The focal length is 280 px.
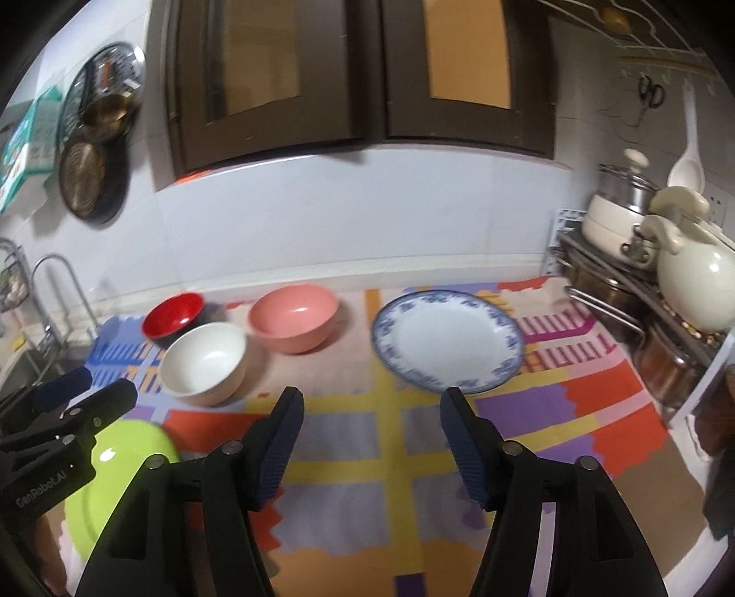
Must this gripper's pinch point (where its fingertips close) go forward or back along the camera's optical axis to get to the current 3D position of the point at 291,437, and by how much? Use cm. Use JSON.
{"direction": "back", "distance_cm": 3.4}

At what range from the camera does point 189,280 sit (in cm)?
46.0

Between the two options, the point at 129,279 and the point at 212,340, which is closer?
the point at 212,340

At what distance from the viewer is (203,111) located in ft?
1.068

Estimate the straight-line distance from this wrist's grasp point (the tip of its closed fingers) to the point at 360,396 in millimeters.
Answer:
199

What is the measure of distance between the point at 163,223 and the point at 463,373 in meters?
0.543

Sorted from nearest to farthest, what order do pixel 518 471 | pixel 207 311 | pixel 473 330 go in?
pixel 518 471 → pixel 473 330 → pixel 207 311

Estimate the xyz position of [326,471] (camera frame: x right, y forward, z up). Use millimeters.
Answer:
(-44, 243, -151)

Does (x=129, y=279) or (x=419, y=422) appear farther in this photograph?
(x=129, y=279)

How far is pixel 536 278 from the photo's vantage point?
490mm

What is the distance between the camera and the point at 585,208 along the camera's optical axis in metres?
0.430

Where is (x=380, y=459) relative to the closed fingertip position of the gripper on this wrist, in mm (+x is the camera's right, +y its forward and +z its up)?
(7, 122, -104)

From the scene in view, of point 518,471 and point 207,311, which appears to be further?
point 207,311

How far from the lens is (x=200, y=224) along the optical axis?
15.87 inches

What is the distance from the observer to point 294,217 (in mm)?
421

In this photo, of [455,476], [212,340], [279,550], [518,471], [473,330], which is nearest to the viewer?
[518,471]

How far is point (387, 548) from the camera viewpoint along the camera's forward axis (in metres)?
0.177

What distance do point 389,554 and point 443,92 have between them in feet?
2.075

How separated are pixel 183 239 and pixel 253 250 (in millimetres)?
141

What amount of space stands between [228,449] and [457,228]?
1.541 feet

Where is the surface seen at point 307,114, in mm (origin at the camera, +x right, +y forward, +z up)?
(-89, 309, 277)

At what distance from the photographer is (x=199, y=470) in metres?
0.063

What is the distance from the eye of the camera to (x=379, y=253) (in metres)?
0.473

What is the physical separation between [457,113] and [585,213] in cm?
30.8

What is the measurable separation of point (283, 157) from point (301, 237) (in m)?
0.136

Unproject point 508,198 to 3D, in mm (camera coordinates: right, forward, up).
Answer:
(240, 425, 206)

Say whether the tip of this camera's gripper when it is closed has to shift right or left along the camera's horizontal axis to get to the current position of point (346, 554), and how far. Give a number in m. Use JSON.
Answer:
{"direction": "left", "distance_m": 0.023}
